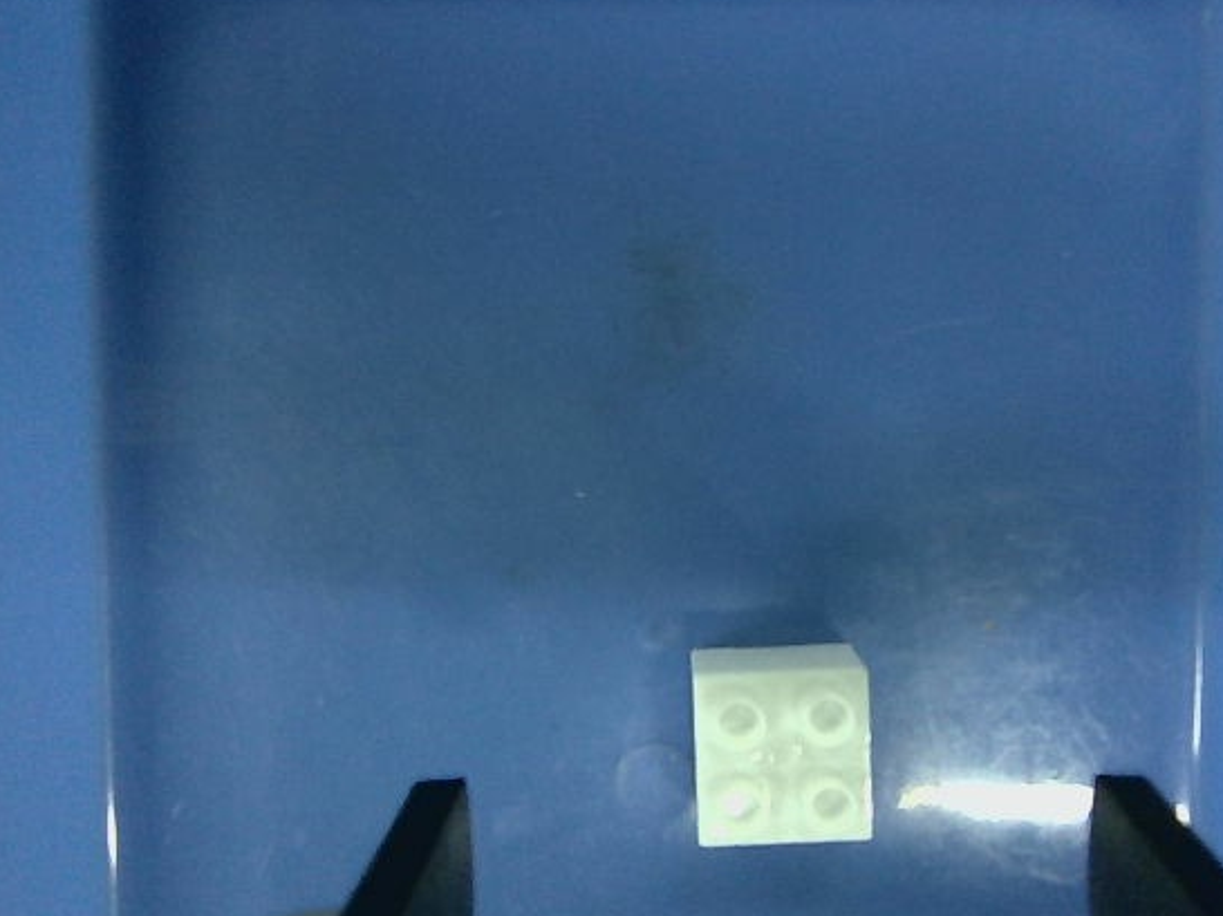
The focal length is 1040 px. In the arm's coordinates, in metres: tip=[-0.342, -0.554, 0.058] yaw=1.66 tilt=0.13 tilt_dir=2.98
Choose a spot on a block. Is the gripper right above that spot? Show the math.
Block: pixel (780, 711)
Where the gripper would land: (766, 724)
Gap right in the image ~ 0.002 m
Gap up in the image ~ 0.002 m
Image right, in the arm's axes = (cos(yaw), sin(yaw)) = (cos(1.66), sin(1.66)) = (-0.089, 0.996)
Image up, in the arm's axes = (-sin(yaw), cos(yaw)) = (-0.996, -0.089)
Move = gap right * image right + gap up * image up = 0.002 * (-0.089, 0.996) + 0.002 * (-0.996, -0.089) = (-0.002, 0.002) m
New position = tip + move = (-0.342, -0.554) + (-0.002, 0.002) = (-0.344, -0.552) m
Distance to move = sqrt((-0.002)**2 + 0.002**2) = 0.003 m
Lined up (within 0.02 m)? 0.003 < 0.02, so yes
